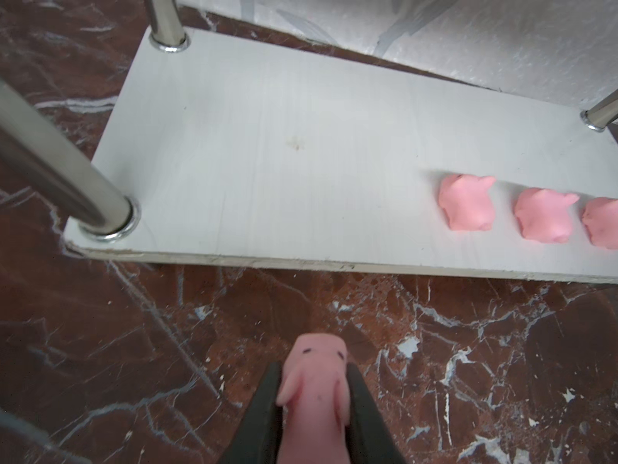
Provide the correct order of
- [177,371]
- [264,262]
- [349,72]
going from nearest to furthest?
[264,262] < [177,371] < [349,72]

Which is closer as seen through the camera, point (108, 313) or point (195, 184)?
point (195, 184)

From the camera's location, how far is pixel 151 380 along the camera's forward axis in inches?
7.27

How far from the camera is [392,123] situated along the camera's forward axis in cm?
23.3

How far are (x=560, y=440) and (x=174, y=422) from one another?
30.8cm

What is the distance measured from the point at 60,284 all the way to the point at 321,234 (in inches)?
7.73

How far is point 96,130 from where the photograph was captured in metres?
0.254

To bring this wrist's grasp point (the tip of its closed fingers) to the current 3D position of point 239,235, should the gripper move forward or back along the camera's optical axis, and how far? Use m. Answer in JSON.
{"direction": "forward", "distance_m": 0.073}

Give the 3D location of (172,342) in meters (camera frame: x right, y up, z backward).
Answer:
(-0.100, -0.075, -0.196)

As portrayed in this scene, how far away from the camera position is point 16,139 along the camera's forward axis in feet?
0.297

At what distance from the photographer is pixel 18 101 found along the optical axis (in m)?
0.093

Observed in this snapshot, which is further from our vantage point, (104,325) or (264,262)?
(104,325)

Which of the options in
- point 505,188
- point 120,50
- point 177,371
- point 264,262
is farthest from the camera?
point 120,50

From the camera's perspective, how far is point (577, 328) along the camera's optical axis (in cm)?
25.8

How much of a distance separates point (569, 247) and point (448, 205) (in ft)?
0.391

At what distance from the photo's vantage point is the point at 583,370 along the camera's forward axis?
241mm

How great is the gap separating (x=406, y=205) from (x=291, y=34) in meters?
0.307

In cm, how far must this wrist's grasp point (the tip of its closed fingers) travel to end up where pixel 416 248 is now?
12.5

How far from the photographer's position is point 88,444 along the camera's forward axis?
167mm

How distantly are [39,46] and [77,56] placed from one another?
37 millimetres

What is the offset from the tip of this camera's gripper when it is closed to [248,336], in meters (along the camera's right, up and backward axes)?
(-0.049, -0.025, -0.111)

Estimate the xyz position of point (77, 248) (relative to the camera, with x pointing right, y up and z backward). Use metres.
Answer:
(-0.130, -0.008, -0.151)

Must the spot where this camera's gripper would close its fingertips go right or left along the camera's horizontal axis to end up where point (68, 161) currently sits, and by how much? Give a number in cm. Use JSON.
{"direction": "left", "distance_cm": 10.3}

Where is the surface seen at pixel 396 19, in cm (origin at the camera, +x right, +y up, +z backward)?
(12.8, 28.6, -37.0)

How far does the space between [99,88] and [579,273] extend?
0.469m

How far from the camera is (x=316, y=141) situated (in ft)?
0.686
